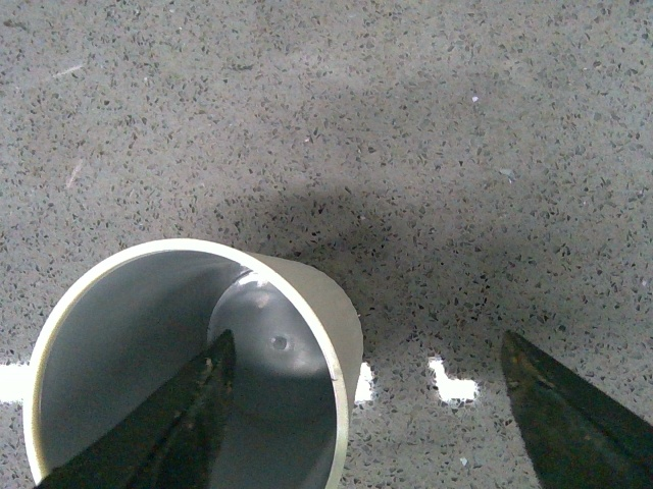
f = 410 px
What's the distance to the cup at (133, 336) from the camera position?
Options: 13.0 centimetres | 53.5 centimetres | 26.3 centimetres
13.0 centimetres
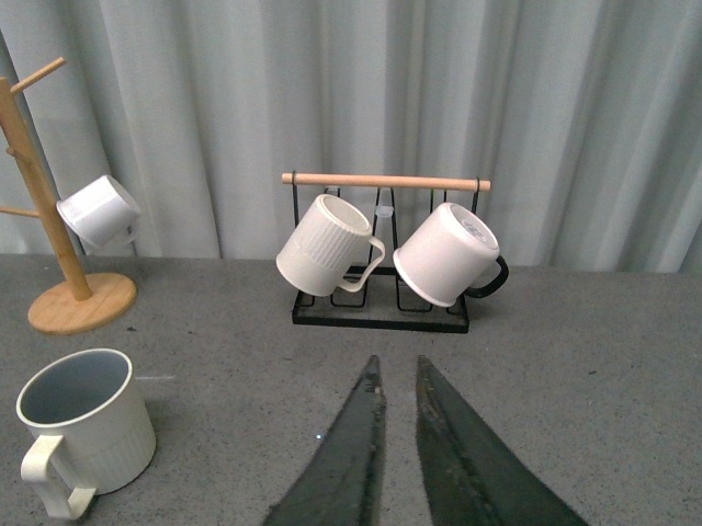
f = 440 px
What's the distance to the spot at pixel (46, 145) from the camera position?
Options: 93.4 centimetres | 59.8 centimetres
59.8 centimetres
